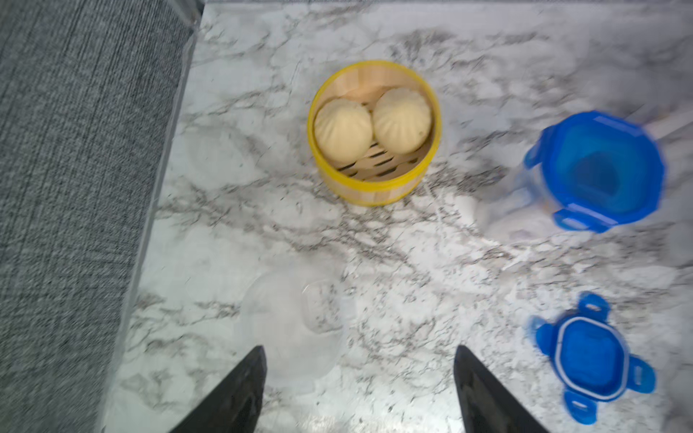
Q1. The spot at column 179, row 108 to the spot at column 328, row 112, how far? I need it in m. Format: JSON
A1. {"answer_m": 0.254}

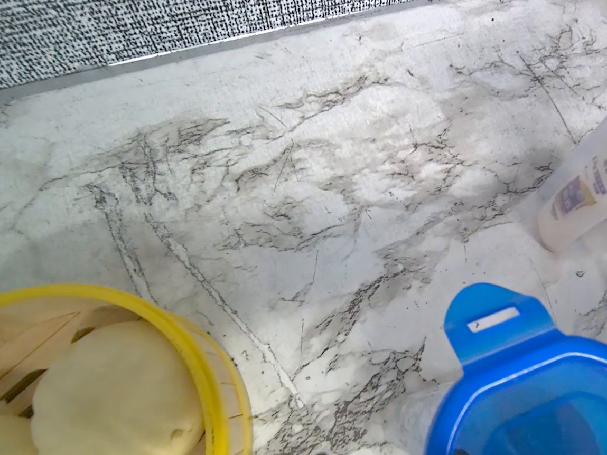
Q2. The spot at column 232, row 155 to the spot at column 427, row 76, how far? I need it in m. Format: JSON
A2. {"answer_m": 0.176}

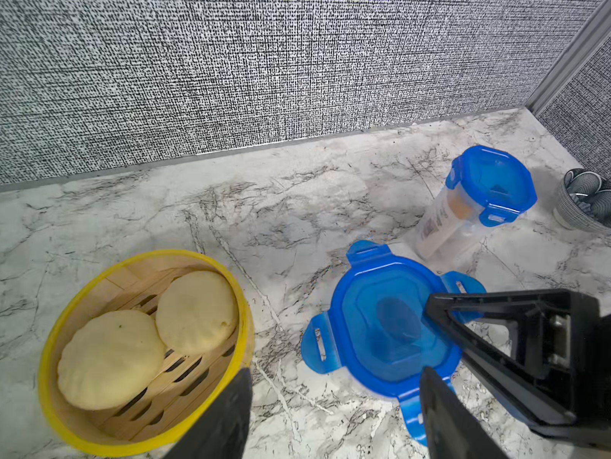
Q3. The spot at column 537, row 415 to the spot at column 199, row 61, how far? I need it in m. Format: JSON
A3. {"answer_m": 0.454}

